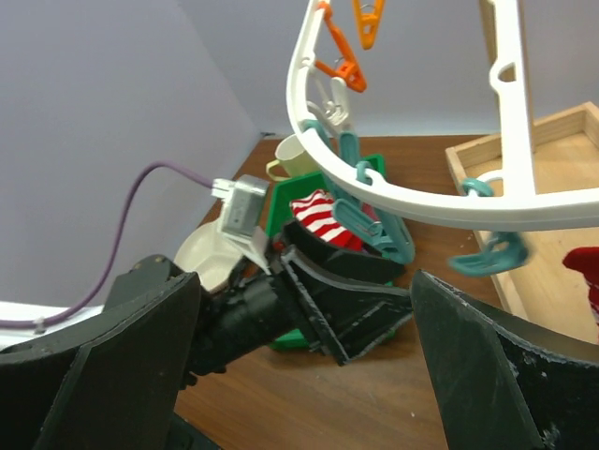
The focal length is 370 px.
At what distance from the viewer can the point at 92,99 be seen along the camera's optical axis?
0.755m

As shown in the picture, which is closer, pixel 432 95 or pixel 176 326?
pixel 176 326

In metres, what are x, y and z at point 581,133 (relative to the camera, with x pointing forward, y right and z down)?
(0.619, 0.468, -0.165)

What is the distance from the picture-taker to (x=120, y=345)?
8.6 centimetres

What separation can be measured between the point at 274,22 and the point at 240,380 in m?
0.727

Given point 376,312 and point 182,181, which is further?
point 182,181

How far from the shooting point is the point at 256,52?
2.910 ft

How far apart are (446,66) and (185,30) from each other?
62.8 centimetres

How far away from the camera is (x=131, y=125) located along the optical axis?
82.6 centimetres

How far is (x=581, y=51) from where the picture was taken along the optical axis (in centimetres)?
56.6

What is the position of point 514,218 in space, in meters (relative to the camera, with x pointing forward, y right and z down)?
(0.124, 0.071, -0.004)

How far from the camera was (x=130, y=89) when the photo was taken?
81.4 centimetres

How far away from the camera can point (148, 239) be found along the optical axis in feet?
2.943

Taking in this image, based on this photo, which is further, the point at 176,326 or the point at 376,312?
the point at 376,312

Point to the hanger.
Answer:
(519, 131)

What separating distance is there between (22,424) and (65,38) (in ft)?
2.846

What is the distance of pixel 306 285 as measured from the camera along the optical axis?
26.8 cm

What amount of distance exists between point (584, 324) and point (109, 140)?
902 millimetres
